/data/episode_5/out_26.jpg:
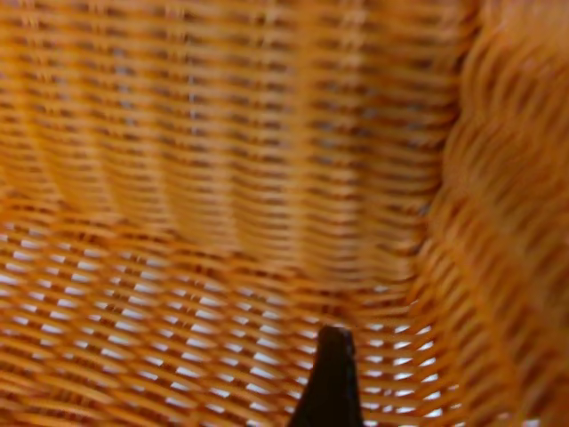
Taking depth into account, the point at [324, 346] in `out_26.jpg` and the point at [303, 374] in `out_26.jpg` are 7.0 cm apart.
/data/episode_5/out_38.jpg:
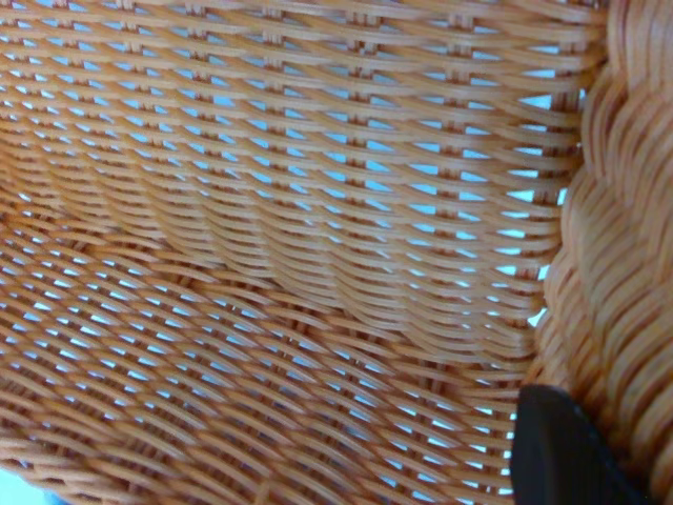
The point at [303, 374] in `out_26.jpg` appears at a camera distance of 17.9 cm.
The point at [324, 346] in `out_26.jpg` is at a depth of 11.3 cm.
